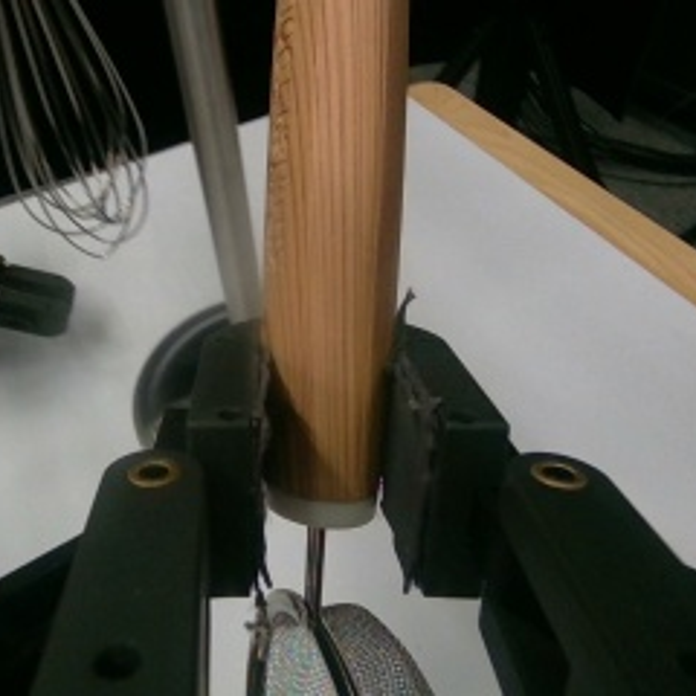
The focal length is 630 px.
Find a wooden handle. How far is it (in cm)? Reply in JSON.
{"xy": [340, 36], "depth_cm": 8.8}
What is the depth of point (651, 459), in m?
0.309
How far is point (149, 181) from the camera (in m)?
0.511
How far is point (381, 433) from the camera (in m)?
0.098
